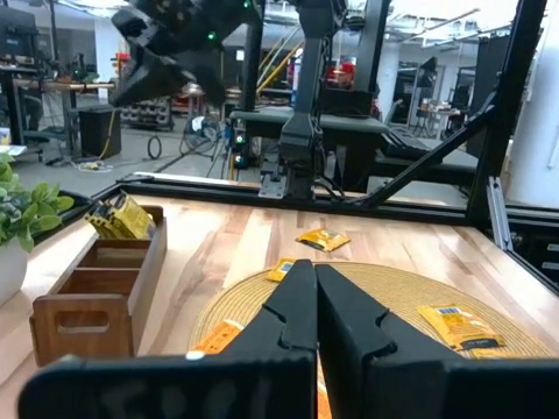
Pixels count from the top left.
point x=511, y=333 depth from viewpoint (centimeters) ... 42.5
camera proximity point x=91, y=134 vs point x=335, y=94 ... point x=335, y=94
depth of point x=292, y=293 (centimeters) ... 8.3
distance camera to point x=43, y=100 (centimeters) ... 373.9
